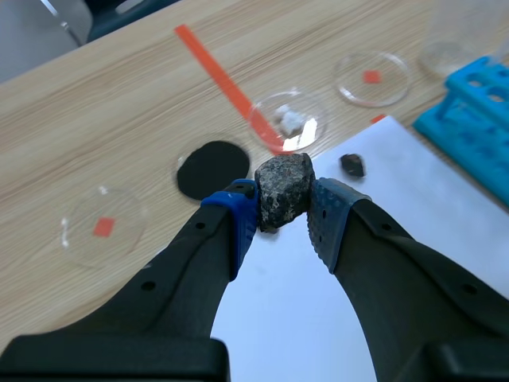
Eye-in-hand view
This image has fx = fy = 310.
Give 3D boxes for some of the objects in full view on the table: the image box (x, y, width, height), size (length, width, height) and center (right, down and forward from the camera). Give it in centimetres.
clear petri dish: [247, 89, 81, 64]; [8.9, 8.6, 1.5]; [3.9, -8.8, 36.9] cm

